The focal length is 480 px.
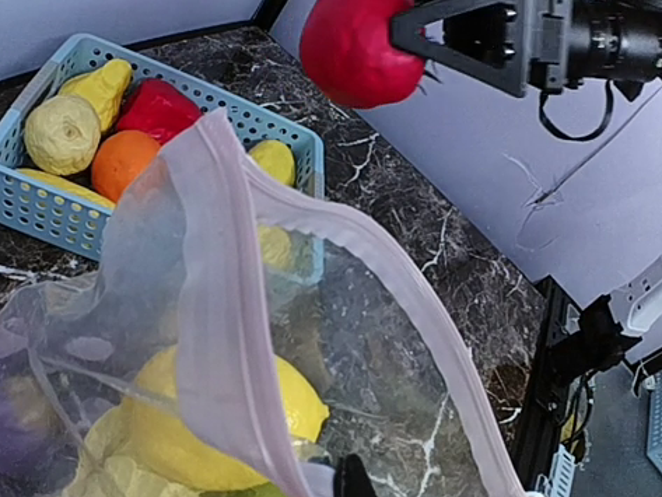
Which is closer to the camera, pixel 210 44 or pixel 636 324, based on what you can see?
pixel 636 324

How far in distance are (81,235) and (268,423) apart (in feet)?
1.067

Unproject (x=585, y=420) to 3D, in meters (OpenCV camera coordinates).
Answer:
(0.382, 0.263, 0.623)

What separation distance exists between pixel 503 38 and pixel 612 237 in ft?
2.163

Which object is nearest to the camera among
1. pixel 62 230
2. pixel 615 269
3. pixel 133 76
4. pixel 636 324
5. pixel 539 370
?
pixel 62 230

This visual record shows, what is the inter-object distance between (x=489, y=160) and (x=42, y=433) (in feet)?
2.491

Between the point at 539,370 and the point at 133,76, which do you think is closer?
the point at 133,76

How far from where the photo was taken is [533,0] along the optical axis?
0.212 meters

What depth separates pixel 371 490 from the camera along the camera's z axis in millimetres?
78

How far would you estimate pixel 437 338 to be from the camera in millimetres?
176

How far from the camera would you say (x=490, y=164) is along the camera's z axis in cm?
79.4

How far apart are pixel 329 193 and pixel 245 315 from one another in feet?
1.750

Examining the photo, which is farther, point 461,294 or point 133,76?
point 461,294

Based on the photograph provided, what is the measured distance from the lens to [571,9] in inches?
8.77

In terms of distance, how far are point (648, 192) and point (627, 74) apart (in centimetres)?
52.3

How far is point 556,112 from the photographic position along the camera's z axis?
0.697 metres

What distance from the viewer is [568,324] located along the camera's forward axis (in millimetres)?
771

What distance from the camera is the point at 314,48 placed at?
0.254 meters

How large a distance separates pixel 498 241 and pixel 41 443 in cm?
79.7

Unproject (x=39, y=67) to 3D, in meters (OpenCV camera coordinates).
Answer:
(-0.353, -0.214, 0.479)

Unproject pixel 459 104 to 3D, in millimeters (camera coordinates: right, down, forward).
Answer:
(219, -242, 769)

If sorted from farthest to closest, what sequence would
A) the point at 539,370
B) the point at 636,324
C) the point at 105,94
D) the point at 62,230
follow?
the point at 539,370, the point at 636,324, the point at 105,94, the point at 62,230

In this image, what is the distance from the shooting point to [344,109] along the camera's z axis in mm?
767
